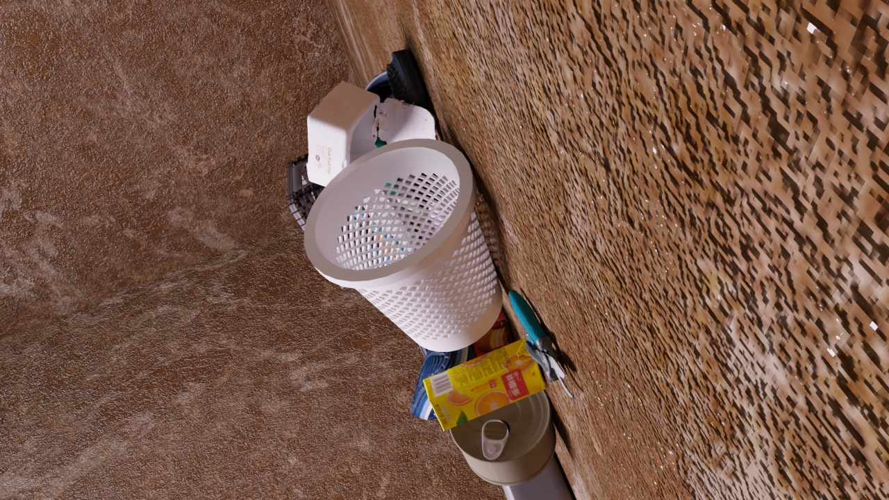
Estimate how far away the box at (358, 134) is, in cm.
78.8
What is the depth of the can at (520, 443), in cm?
81.1
